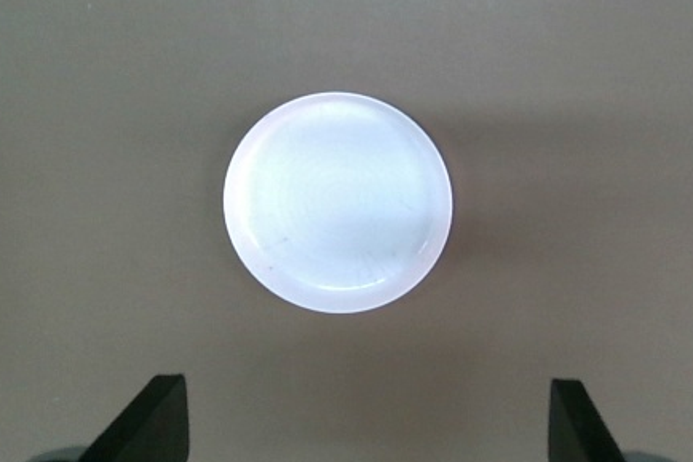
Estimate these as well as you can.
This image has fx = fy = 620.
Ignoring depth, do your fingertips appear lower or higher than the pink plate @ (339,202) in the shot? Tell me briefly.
The fingertips are lower in the shot.
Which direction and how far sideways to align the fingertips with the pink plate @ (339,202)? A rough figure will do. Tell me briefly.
2 in to the left, more or less.
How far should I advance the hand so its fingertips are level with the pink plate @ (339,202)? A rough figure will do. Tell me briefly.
14 in ahead.
